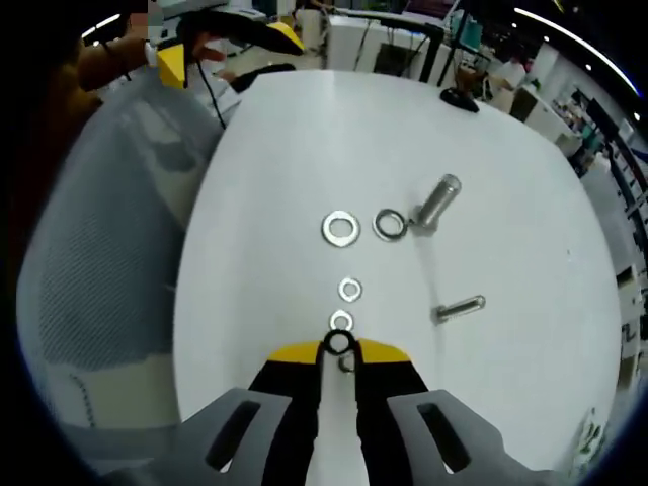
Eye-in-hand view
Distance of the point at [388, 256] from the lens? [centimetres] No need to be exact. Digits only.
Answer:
19
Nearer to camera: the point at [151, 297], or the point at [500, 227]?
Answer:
point at [151, 297]
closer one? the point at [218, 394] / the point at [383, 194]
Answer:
point at [218, 394]
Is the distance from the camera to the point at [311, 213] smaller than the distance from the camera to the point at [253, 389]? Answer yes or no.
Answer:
No
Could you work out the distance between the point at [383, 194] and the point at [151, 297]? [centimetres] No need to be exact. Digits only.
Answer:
26
